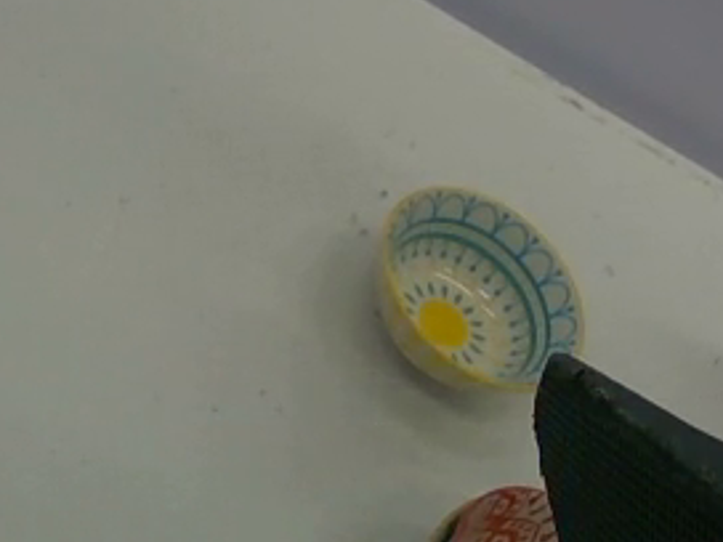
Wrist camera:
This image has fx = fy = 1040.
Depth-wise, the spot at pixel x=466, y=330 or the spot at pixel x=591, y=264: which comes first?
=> spot at pixel x=466, y=330
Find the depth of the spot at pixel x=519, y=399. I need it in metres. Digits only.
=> 0.583
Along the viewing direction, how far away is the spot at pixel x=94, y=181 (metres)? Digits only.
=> 0.528
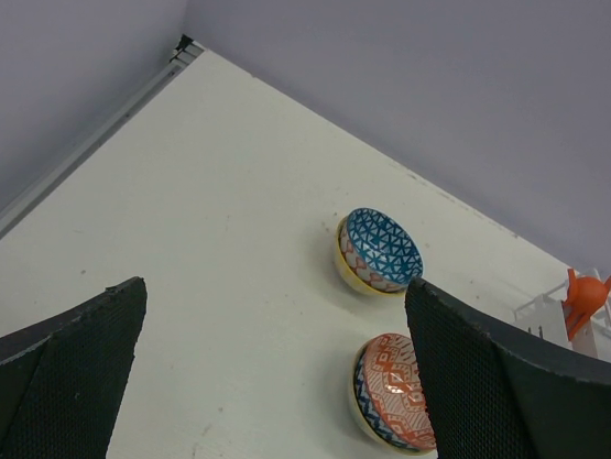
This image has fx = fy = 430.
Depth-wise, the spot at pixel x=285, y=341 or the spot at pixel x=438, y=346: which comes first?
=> spot at pixel x=438, y=346
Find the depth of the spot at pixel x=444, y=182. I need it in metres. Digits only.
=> 0.811
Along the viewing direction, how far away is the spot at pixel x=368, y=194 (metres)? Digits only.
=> 0.689
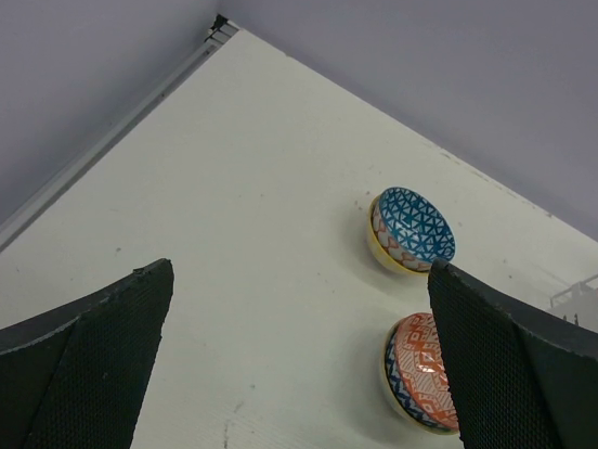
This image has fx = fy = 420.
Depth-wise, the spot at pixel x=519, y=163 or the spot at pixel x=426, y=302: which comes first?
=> spot at pixel x=426, y=302
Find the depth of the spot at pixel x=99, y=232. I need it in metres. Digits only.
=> 0.440
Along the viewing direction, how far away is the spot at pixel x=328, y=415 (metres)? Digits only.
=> 0.420
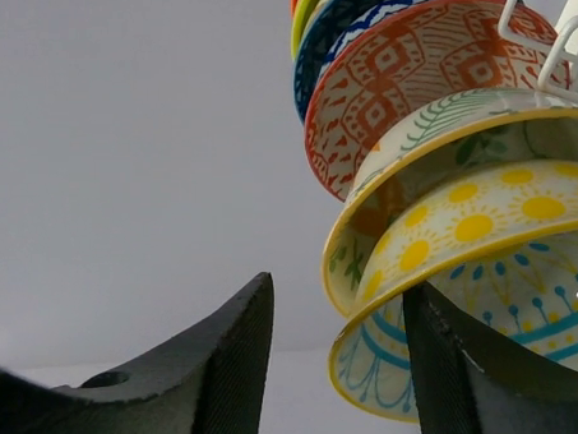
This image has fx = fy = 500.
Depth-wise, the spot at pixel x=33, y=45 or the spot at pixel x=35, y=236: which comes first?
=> spot at pixel x=33, y=45
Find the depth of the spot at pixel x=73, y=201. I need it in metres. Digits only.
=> 0.726
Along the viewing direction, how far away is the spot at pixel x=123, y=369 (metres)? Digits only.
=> 0.083
